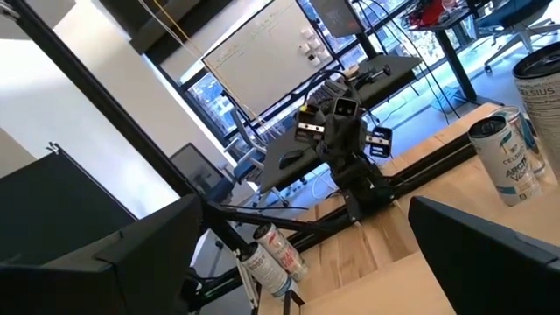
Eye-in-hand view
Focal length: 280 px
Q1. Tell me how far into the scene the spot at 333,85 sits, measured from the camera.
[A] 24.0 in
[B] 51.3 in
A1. B

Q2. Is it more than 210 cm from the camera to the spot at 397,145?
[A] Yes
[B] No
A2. A

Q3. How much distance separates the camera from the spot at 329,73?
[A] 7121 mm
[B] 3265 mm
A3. B

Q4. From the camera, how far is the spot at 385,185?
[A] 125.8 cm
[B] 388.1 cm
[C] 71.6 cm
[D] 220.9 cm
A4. C

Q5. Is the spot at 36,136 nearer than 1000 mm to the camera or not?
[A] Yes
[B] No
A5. B

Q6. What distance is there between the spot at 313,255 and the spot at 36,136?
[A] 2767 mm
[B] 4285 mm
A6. A

